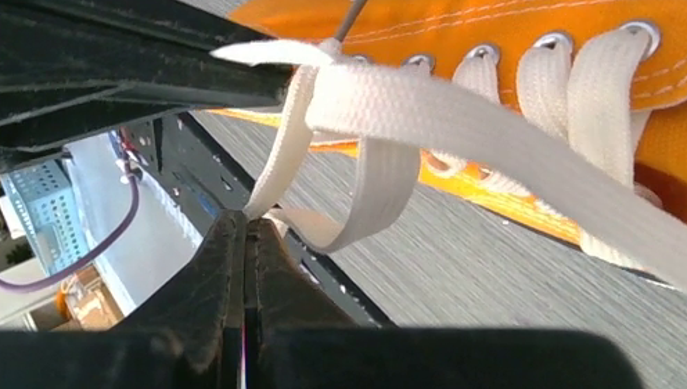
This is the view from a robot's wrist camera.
### How far is pixel [610, 7] from me, looking through this camera?
12.8 cm, roughly.

### In this picture, how far from the camera is pixel [500, 141]?
About 9.8 cm from the camera.

### Is pixel [619, 301] more remote from the camera than pixel [81, 93]?
yes

### Give me the depth of pixel [382, 188].
It's 11.2 cm away.

### Is the camera more than 6 cm away from pixel [635, 159]?
yes

